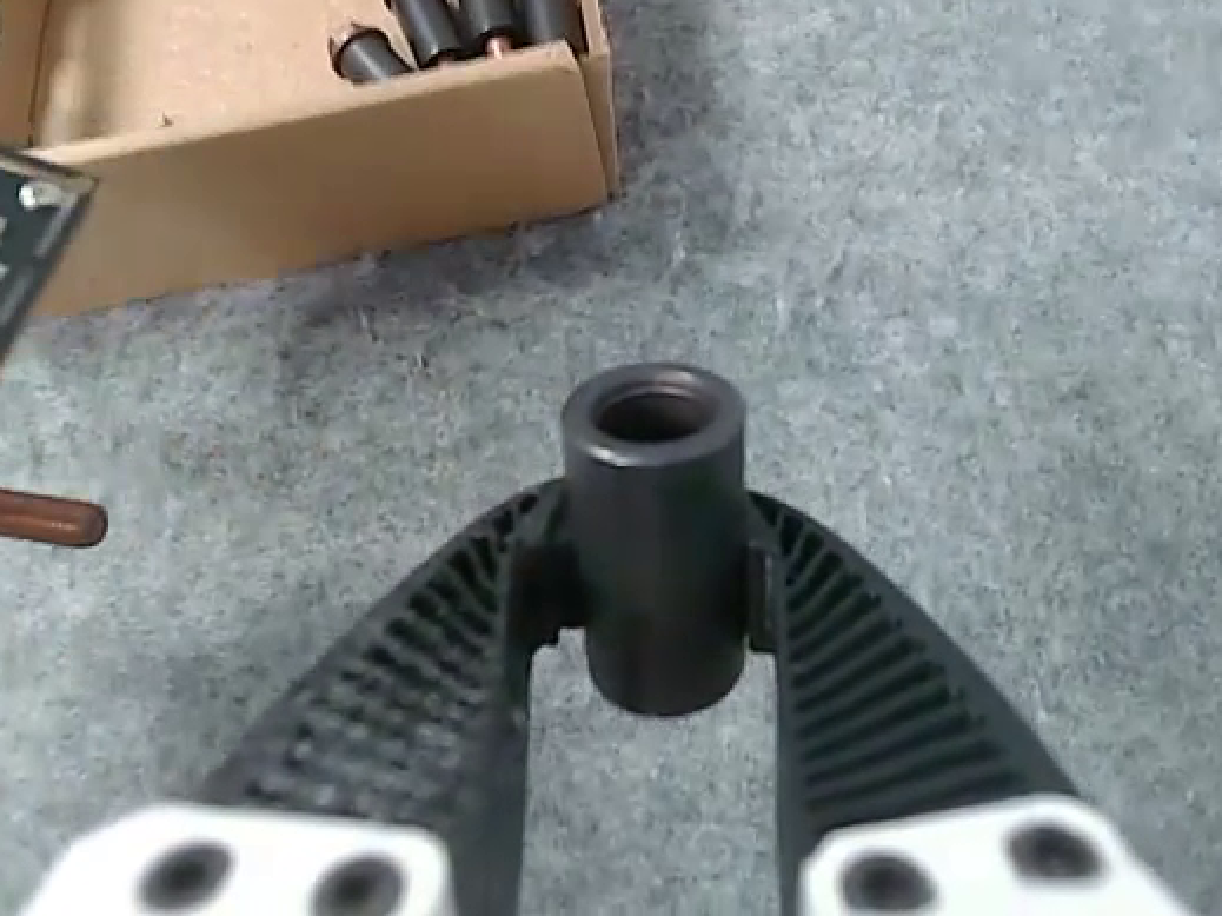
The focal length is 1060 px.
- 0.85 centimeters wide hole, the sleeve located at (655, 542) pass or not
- No
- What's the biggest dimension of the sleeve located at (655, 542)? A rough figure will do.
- Roughly 4 centimeters
